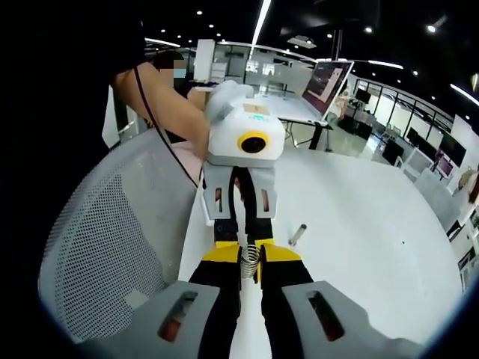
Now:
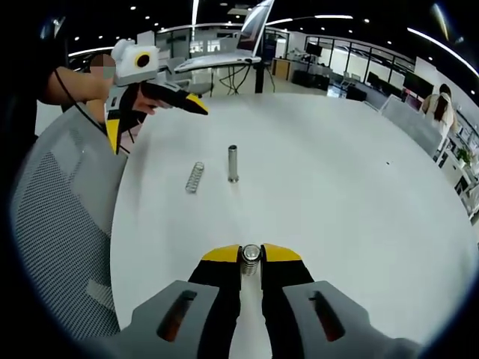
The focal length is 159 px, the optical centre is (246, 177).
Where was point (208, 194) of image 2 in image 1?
hidden
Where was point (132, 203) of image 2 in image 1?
[204, 241]
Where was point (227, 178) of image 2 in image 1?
[287, 240]
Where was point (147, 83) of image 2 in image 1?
moved
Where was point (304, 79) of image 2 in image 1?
[349, 124]
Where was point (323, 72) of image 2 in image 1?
[367, 121]
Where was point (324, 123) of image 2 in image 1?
[364, 195]
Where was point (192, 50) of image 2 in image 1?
[247, 69]
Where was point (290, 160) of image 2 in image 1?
[333, 233]
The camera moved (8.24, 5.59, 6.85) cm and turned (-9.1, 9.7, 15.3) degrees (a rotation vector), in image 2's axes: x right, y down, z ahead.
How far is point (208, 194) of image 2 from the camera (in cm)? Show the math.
Same point in image 1: hidden, so can't triangulate
Depth by eye: about 21.3 cm
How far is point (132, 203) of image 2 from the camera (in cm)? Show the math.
Same point in image 1: (204, 241)
Lens distortion: too large to triangulate
Depth by eye: about 19.2 cm
